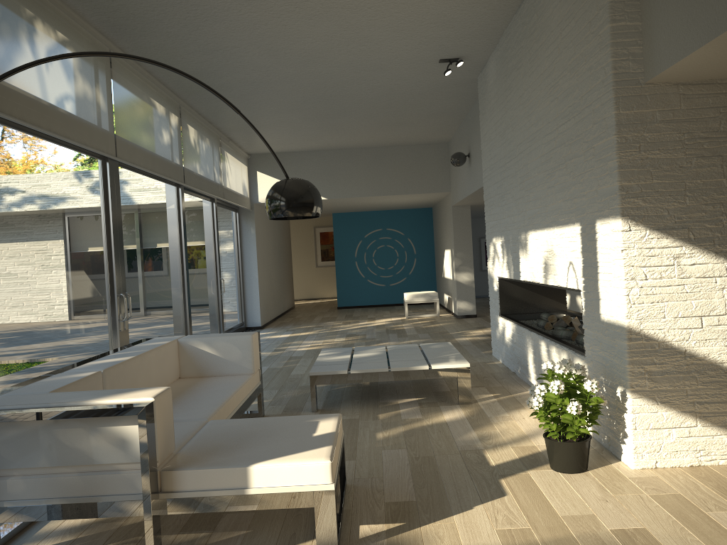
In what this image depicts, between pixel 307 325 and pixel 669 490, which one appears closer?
pixel 669 490

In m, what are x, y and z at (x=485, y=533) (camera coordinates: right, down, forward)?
(0.50, 1.10, 2.58)

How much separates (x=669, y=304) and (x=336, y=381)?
2470 mm

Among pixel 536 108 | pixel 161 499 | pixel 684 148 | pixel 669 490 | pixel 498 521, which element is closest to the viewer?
pixel 161 499

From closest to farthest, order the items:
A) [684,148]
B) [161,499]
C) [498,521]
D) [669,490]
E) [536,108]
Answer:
[161,499], [498,521], [669,490], [684,148], [536,108]

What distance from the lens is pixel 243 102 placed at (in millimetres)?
7389

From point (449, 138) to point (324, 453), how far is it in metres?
8.59

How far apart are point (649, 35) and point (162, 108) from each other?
15.9 ft

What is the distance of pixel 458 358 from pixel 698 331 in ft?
6.88

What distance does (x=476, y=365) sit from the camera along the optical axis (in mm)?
6381

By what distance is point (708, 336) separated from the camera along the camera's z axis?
319 centimetres

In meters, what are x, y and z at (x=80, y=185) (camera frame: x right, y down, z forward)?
(-2.10, -0.59, 4.67)

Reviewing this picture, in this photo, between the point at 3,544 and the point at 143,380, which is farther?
the point at 143,380

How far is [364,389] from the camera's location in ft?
18.0

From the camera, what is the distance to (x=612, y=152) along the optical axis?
3221 millimetres

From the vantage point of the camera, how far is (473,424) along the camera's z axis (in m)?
4.20

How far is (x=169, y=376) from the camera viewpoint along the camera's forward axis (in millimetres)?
4239

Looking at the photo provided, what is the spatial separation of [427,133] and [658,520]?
7.99m

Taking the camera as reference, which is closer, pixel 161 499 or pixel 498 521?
pixel 161 499

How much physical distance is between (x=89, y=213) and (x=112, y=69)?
130cm

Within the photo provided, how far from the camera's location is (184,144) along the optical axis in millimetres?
7157

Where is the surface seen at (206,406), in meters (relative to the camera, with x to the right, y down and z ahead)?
(-0.88, 0.80, 3.54)

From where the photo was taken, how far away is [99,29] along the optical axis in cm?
492
